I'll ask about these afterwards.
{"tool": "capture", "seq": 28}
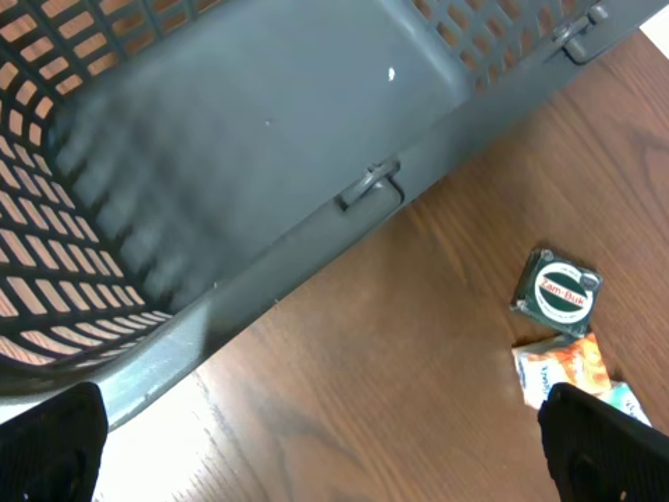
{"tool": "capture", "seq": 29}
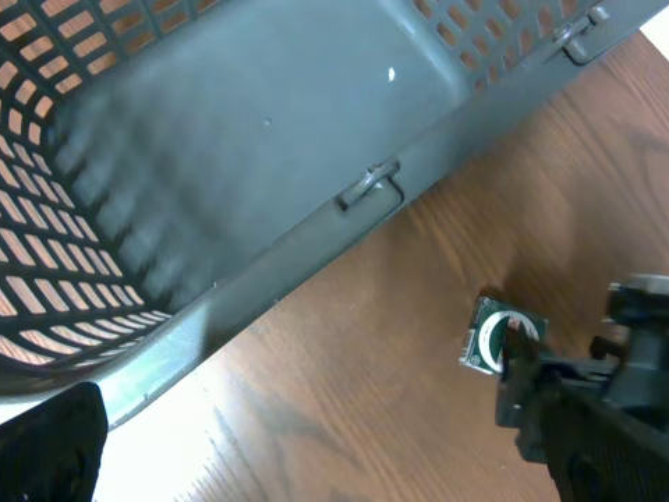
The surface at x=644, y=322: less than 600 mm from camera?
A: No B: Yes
B: Yes
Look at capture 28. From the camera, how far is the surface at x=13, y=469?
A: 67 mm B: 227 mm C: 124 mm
A: 67 mm
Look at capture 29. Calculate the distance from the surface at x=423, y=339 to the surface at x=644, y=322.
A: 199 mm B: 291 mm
A: 199 mm
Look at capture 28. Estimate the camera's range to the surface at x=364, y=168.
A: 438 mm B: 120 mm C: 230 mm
A: 438 mm
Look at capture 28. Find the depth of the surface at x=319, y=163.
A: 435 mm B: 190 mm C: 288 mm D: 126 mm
A: 435 mm
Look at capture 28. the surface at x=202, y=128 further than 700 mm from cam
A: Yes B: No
B: No
